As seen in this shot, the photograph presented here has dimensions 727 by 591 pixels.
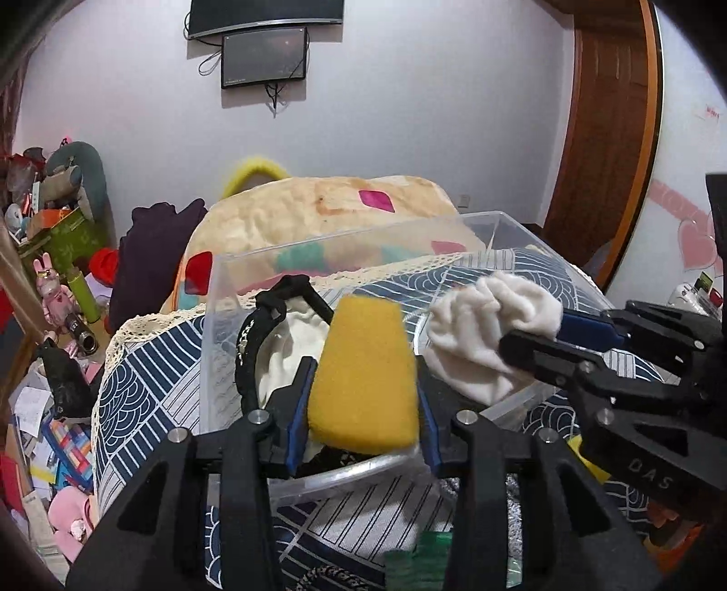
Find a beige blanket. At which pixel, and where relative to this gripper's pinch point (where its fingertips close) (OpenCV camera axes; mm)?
(327, 204), offset (-86, -244, 500)

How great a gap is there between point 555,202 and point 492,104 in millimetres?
983

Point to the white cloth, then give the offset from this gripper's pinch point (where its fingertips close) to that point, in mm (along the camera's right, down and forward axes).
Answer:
(481, 327), offset (62, -17, 7)

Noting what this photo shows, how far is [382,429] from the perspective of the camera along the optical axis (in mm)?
85

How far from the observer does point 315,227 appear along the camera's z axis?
22.50 inches

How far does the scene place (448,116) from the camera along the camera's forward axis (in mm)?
1326

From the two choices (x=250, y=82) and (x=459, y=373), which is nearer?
(x=459, y=373)

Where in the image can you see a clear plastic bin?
(318, 241)

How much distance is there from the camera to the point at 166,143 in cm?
98.4

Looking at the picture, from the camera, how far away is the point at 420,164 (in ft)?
4.889

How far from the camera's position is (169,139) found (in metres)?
0.978

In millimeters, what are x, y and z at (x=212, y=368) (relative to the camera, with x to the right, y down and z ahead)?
(-72, 35, 116)

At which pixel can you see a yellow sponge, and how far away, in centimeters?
(363,373), 10.0 centimeters

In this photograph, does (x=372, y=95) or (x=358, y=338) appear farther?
(x=372, y=95)

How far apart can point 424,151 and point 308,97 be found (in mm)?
719

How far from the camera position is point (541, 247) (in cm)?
19.9

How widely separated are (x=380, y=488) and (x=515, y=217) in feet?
7.546

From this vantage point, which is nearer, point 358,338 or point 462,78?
point 358,338

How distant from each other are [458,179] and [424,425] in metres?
1.815

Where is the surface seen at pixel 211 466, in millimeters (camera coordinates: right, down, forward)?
(-45, 50, 61)

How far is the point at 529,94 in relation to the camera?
130.0 cm
